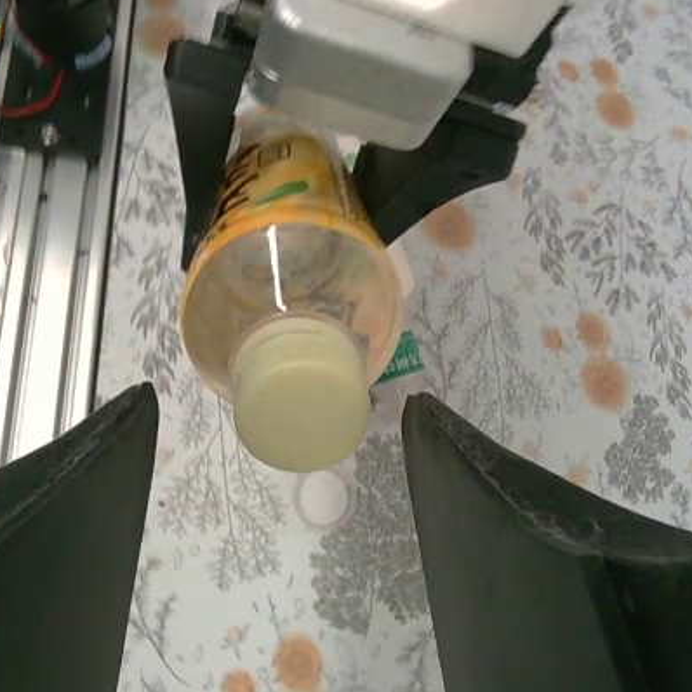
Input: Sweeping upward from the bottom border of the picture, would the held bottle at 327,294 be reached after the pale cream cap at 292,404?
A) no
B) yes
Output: B)
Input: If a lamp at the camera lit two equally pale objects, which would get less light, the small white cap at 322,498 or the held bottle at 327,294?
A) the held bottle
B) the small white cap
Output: B)
